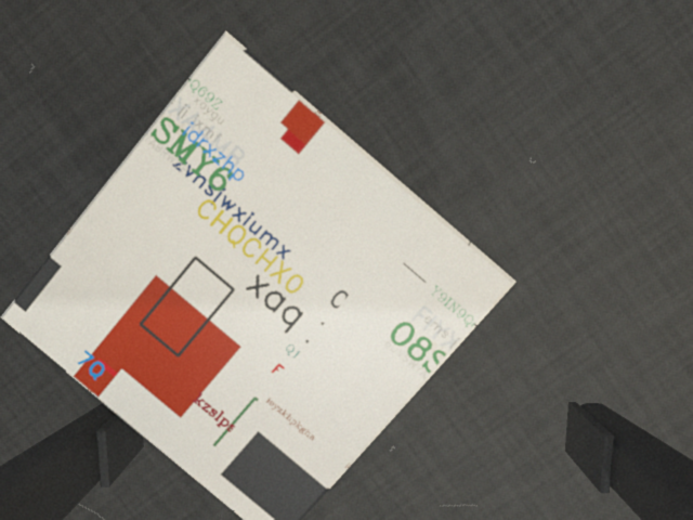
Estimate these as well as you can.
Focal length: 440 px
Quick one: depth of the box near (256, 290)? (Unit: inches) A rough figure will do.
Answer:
roughly 3in
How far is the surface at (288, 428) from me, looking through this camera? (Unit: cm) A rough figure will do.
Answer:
roughly 8cm
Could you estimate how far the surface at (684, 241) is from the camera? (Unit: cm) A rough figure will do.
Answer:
roughly 15cm
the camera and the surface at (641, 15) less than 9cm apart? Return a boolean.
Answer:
false
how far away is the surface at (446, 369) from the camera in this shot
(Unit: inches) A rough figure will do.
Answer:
roughly 6in
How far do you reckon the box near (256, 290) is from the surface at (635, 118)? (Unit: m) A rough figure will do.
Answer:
roughly 0.15m
